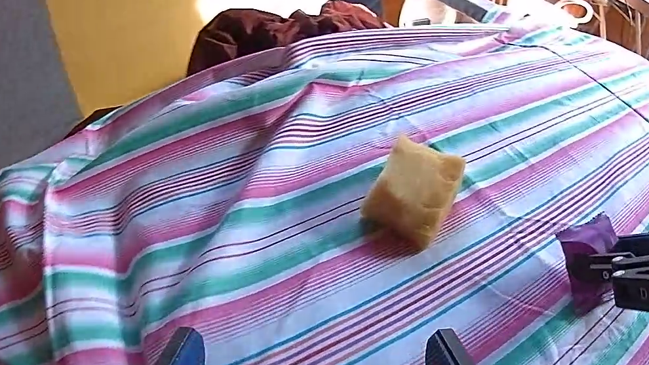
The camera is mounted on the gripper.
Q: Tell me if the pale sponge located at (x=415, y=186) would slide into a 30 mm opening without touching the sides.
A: no
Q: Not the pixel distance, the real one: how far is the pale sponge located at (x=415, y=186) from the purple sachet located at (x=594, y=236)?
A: 134 mm
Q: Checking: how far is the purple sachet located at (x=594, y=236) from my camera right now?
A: 226 mm
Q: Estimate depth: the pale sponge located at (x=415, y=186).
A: 274 mm
